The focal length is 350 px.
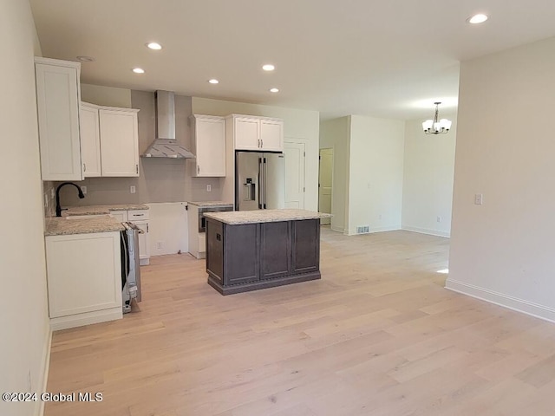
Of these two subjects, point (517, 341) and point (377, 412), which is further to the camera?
point (517, 341)

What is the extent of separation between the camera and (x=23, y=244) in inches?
75.1

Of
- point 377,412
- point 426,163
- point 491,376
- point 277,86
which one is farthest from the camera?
point 426,163

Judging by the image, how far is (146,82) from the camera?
5.07 m

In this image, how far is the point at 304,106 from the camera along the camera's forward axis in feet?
22.3

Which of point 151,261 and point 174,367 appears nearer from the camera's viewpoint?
point 174,367

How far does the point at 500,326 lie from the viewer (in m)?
3.27

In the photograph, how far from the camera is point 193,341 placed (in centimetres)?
295

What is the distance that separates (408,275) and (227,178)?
3290mm

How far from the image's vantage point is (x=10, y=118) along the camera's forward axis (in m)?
1.73

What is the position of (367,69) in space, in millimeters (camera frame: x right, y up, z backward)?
(1141, 1758, -4434)

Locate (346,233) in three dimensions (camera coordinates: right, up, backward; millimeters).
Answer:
(1601, -594, -8102)

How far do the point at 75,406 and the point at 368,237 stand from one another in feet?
21.7

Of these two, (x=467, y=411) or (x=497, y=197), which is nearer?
(x=467, y=411)

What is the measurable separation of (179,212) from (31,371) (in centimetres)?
421

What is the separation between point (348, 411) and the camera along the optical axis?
2080 mm

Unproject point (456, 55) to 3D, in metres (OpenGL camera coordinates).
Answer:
(1.97, 1.68, -3.85)

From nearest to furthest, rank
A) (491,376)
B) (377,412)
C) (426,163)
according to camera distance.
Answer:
(377,412)
(491,376)
(426,163)

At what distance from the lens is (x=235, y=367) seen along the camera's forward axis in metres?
2.55

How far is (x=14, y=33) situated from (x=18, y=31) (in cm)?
24

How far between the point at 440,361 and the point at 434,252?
13.3 ft

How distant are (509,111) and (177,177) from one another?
15.7 ft

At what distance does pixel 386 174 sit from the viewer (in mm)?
8531
